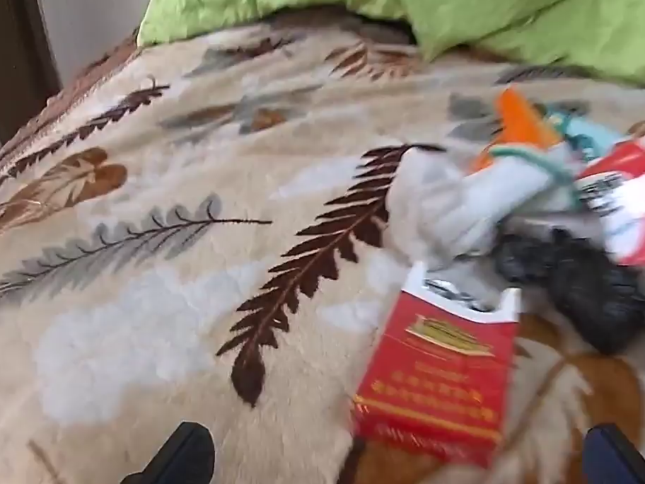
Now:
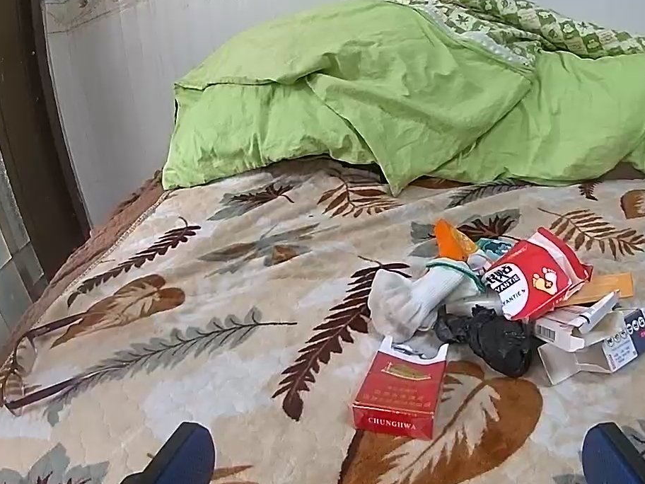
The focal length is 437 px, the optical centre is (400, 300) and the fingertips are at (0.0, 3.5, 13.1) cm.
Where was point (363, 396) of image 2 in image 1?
[373, 383]
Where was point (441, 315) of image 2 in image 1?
[504, 235]
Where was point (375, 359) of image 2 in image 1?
[396, 305]
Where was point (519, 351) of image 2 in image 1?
[634, 318]
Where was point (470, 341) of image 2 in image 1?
[552, 286]
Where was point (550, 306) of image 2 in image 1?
out of view
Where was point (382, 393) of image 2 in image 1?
[406, 379]
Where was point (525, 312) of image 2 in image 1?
[640, 254]
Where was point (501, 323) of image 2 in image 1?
[603, 266]
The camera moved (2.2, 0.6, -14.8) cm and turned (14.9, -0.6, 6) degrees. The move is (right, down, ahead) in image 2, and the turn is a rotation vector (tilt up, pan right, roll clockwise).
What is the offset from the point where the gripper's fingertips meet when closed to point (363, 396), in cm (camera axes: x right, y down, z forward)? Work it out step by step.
Same point in image 1: (373, 383)
Lens distortion: small
With the camera's turn undone = (373, 383) rotated by (-14.9, 0.6, -6) degrees = (391, 512)
Shift in y = 512 - 396 = 116 px
Pixels from centre = 512 - 300 = 212 px
Depth = (focal length * move down - pixels from centre * move ahead) / shift = (437 * 0.6 - 212 * (-14.8)) / 116 = (262.2 - (-3137.6)) / 116 = 3399.8 / 116 = 29.3 cm
Right of the camera: about -2.5 cm
Down from the camera: about 6.6 cm
From the fingertips = (right, down, depth) - fingertips = (-2.5, 6.6, 29.3) - (0.0, 3.5, 13.1) = (-2.5, 3.1, 16.2) cm
Is that point where the fingertips would close? no
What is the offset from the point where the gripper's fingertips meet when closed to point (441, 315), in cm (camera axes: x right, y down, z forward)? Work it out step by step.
Same point in image 1: (504, 235)
Lens distortion: small
With the camera's turn undone = (504, 235) rotated by (-14.9, 0.6, -6) degrees = (507, 338)
Shift in x = 507 - 441 = 66 px
Pixels from centre = 507 - 400 = 107 px
Depth = (focal length * move right - pixels from centre * move ahead) / shift = (437 * 2.2 - 107 * (-14.8)) / 66 = (961.4 - (-1583.6)) / 66 = 2545 / 66 = 38.6 cm
Right of the camera = (x - centre x) * depth / focal length = (441 - 400) * 38.6 / 437 = 3.6 cm
Down from the camera = (y - centre y) * depth / focal length = (315 - 300) * 38.6 / 437 = 1.3 cm
From the fingertips = (right, down, depth) - fingertips = (3.6, 1.3, 38.6) - (0.0, 3.5, 13.1) = (3.6, -2.2, 25.5) cm
Is that point where the fingertips would close? no
